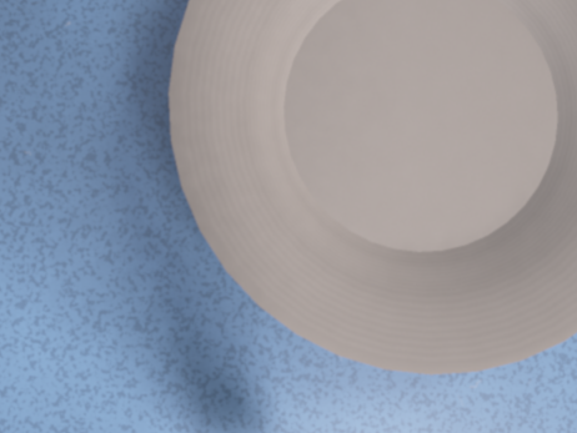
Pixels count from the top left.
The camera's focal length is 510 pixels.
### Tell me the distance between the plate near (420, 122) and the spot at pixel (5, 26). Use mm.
about 129 mm

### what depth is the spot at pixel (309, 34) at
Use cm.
about 15 cm

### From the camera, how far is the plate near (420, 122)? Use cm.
about 16 cm

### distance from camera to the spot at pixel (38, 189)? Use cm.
about 15 cm

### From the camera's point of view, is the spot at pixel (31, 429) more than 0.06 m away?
yes

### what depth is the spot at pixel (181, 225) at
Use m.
about 0.15 m

